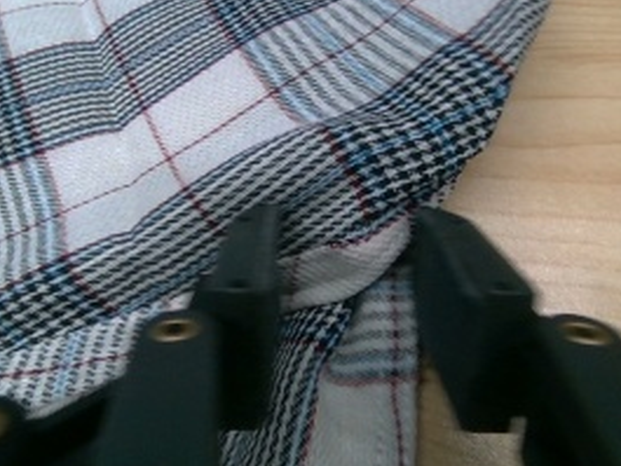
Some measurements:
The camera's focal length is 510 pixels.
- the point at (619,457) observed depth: 0.048 m
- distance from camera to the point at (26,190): 0.107 m
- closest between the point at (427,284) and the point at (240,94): the point at (427,284)
